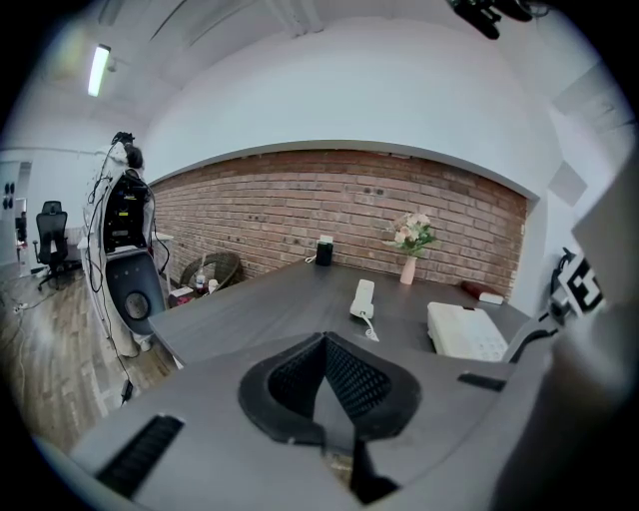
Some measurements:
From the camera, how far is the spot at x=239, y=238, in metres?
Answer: 1.070 m
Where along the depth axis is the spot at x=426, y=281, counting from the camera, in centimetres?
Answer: 72.4 cm
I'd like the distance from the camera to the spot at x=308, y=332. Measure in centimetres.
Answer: 26.0 cm
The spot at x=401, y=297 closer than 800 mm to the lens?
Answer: yes
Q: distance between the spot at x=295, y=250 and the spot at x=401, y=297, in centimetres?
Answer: 68.1 cm
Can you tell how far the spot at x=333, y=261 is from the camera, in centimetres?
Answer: 89.3 cm
